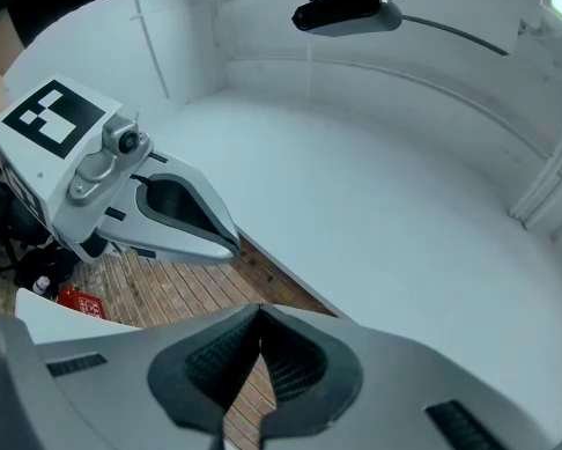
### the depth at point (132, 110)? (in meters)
1.454 meters or so.

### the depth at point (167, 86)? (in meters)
1.597 meters or so.

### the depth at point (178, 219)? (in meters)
0.135 meters or so.

